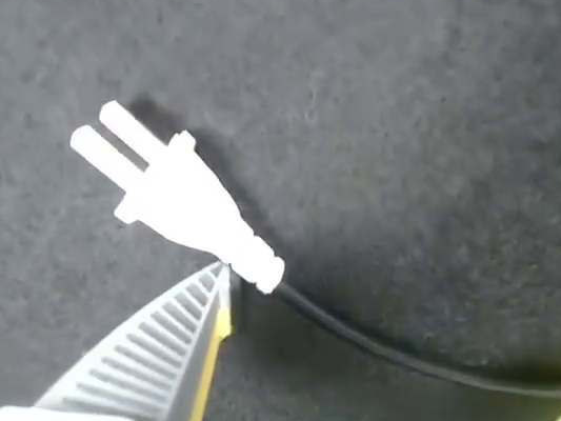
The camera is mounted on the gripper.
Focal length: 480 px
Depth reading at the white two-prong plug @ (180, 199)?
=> 117 millimeters
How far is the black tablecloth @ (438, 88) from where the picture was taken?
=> 112 millimeters
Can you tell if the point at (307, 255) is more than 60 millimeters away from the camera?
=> Yes
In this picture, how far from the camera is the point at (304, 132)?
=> 115 millimeters
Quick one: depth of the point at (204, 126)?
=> 115 millimeters
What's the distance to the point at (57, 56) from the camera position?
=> 112 millimeters
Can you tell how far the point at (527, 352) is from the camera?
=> 131 millimeters
